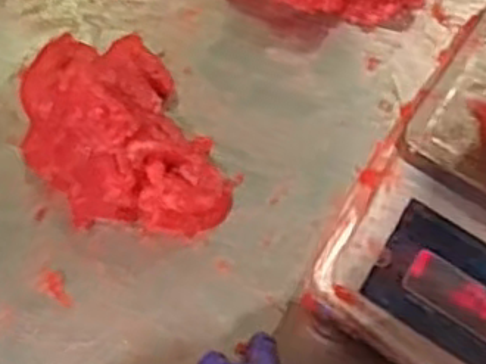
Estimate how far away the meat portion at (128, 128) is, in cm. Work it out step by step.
Edge pixels: (20, 145), (212, 145)
Actual span ≈ 12.7 cm
Apparent span = 212 - 20 = 192 px
Focal length ≈ 920 px
Depth = focal length × actual span / apparent span = 920 × 12.7 / 192 = 60.9 cm
